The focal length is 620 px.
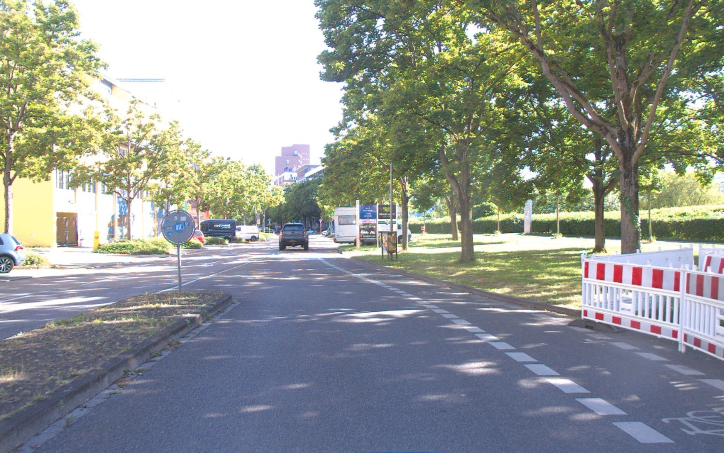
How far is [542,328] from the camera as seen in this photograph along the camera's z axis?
9721mm

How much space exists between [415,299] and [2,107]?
20.0 meters

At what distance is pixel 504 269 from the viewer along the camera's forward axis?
2084 cm

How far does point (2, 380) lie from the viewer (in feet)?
18.5

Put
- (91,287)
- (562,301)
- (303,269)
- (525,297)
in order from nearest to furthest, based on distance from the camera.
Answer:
(562,301) < (525,297) < (91,287) < (303,269)

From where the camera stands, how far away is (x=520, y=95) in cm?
2962

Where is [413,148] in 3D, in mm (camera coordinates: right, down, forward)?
(1970, -2849, 23746)

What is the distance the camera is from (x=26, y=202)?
4503 centimetres

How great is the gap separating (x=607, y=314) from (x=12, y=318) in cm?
1022

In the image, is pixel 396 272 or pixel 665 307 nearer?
pixel 665 307

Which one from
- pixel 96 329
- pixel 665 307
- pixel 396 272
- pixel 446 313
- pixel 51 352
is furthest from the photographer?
pixel 396 272

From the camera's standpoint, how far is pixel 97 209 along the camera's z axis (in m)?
53.0

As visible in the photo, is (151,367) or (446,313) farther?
(446,313)

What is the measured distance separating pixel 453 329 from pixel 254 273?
12.7m

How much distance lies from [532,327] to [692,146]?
16.7 metres

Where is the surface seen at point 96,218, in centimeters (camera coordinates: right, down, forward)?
(-2241, -62, 5293)

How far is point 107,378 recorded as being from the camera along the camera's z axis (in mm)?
5984

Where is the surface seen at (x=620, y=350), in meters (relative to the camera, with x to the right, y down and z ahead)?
(3.33, 1.52, 7.98)

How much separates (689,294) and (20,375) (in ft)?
25.4

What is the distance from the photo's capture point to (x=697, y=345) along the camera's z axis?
7.75 metres

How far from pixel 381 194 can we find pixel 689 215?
78.0ft

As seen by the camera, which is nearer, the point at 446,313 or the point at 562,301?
the point at 446,313

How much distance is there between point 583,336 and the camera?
9016 millimetres
